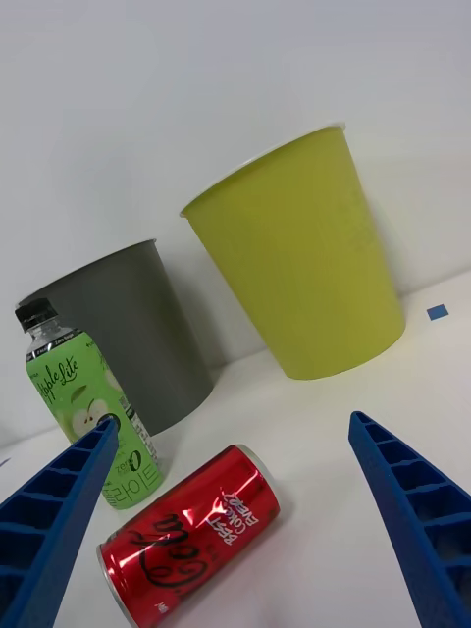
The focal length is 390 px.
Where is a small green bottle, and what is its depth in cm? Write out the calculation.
Location: (73, 376)
Edge pixels: (29, 303), (143, 498)
Size in the image = sqrt((143 - 29)^2 + (498 - 303)^2) = 226 px
True size: about 20.3 cm
Depth = focal length * true size / size in the image = 390 * 20.3 / 226 = 35.0 cm
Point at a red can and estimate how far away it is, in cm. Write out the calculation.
Location: (182, 540)
Edge pixels: (158, 498), (218, 569)
Size in the image = sqrt((218 - 158)^2 + (569 - 498)^2) = 93 px
True size: about 5.3 cm
Depth = focal length * true size / size in the image = 390 * 5.3 / 93 = 22.2 cm
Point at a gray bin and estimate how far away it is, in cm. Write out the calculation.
Location: (131, 306)
Edge pixels: (85, 267), (162, 430)
Size in the image = sqrt((162 - 85)^2 + (430 - 267)^2) = 180 px
True size: about 22.6 cm
Depth = focal length * true size / size in the image = 390 * 22.6 / 180 = 49.0 cm
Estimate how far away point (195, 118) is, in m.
0.529
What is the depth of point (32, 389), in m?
0.792
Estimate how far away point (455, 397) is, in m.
0.276
